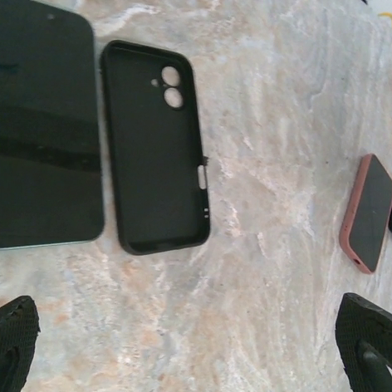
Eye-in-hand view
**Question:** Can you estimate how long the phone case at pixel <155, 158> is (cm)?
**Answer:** 15.2cm

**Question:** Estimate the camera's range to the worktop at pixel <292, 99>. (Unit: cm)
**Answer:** 35.4cm

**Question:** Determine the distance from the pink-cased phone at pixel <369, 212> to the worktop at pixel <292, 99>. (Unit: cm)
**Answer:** 17.4cm

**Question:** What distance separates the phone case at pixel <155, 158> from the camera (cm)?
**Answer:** 23.9cm

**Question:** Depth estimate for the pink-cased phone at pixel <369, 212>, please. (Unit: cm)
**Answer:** 40.1cm

